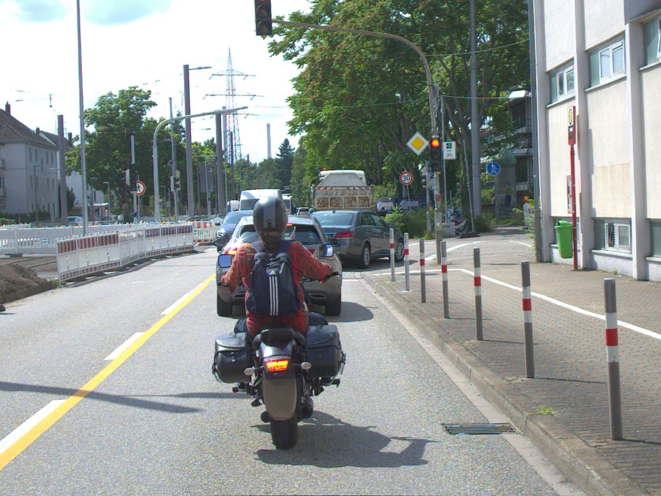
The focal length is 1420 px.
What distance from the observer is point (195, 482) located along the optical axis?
8.16 m

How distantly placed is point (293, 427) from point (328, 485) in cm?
59

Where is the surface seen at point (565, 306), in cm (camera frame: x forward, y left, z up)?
(1903, -315, -78)

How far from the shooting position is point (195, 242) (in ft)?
164

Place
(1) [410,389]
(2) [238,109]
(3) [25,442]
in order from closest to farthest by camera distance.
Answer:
(3) [25,442], (1) [410,389], (2) [238,109]

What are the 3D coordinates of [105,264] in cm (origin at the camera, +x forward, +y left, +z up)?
(3570, 568, -42)

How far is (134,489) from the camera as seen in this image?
794cm

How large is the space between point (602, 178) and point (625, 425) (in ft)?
62.2

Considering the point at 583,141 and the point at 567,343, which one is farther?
the point at 583,141

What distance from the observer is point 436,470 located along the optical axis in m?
8.58

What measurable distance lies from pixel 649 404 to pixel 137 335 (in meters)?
8.61

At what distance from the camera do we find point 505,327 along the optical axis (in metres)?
16.2

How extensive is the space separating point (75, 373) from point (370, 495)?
6.29 meters

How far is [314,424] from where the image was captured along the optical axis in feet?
29.5

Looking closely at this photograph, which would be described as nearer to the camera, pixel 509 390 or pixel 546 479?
pixel 546 479

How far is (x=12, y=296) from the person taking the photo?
25.9 m

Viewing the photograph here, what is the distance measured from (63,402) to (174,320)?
24.7ft

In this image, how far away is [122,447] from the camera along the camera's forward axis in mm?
9415

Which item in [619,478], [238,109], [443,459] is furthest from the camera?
[238,109]

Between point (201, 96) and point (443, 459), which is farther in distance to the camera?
point (201, 96)

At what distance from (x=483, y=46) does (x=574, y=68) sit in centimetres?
4723

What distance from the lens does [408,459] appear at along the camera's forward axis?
29.6ft

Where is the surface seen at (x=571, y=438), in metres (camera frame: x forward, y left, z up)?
(8.89, -1.51, -1.18)
